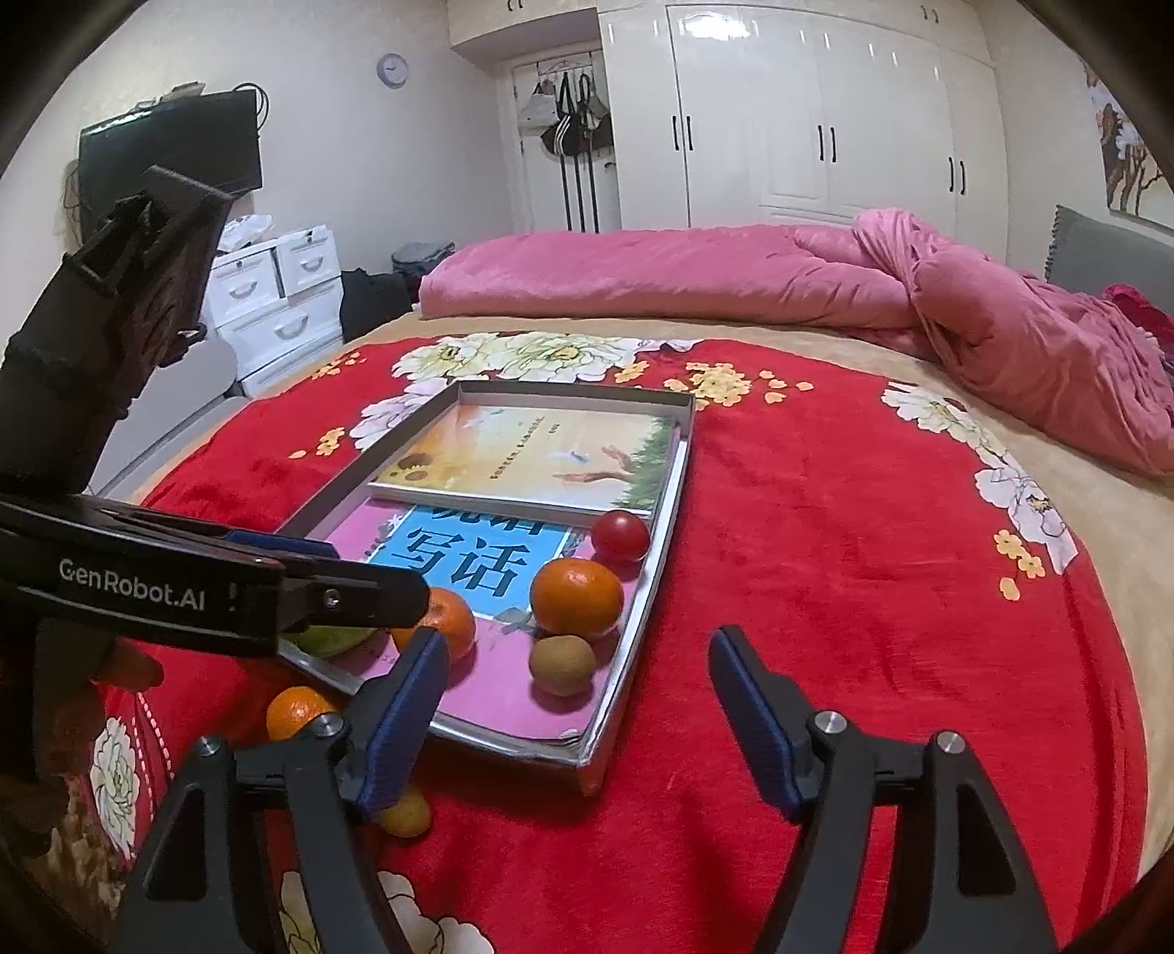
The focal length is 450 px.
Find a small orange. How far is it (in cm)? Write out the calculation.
Position in the image: (577, 597)
Edges: (531, 590), (623, 604)
Size in the image = √((623 - 531)² + (604 - 590)²) = 93 px
Actual size ≈ 4.0 cm
Distance from the camera = focal length × actual size / size in the image = 450 × 4.0 / 93 = 19.4 cm
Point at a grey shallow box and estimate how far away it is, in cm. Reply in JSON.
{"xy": [580, 756], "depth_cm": 12.8}
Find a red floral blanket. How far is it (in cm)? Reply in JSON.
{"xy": [886, 555], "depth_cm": 21.5}
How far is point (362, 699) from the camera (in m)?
0.08
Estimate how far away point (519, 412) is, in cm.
38.2
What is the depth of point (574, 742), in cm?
15.6
